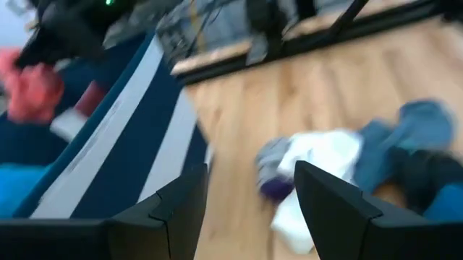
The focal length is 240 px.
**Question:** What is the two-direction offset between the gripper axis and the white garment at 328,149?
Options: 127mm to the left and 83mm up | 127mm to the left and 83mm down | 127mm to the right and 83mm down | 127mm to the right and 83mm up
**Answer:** 127mm to the right and 83mm down

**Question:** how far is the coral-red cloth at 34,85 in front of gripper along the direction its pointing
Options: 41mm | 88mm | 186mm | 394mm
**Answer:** 186mm

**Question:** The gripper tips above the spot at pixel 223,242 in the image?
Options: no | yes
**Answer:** yes

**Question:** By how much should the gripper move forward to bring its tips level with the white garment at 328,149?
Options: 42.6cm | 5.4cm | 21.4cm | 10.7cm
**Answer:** 21.4cm

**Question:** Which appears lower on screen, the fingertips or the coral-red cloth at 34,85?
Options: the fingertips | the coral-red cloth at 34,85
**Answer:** the fingertips

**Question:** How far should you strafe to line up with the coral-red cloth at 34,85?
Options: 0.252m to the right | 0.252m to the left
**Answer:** 0.252m to the left

